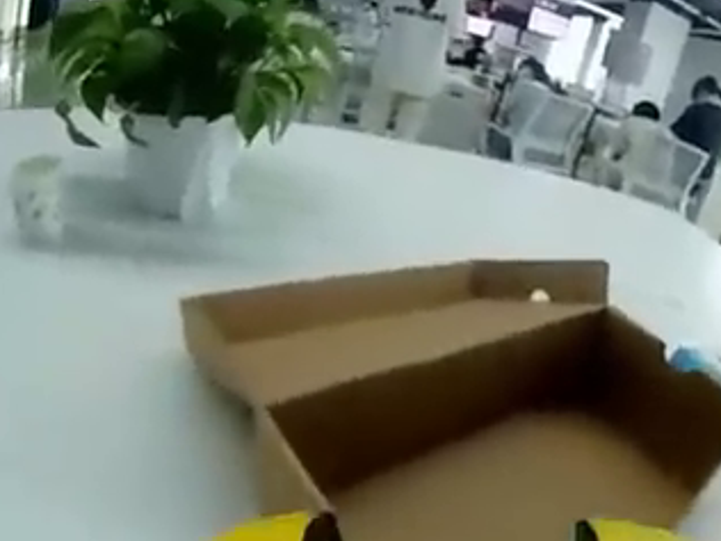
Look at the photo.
Input: Taking 21 centimeters as the threshold, is the spot at (151, 133) beyond it from the camera?
Output: Yes.
Input: If you measured from the camera, would the spot at (452, 286) or the spot at (302, 211) be closer?
Output: spot at (452, 286)
Input: Let me know the depth of the spot at (628, 389). In centimetres, please. Number only.
Output: 33.7
Input: From where this photo was taken, how far away is the spot at (628, 434) (centimetres)? Number only.
Output: 33.5
Input: What's the z-distance of the spot at (133, 240) from the camera (centimetres)? Number only.
Output: 49.7
Input: distance from camera to the spot at (174, 172) (centimetres)? Number only.
Output: 52.9
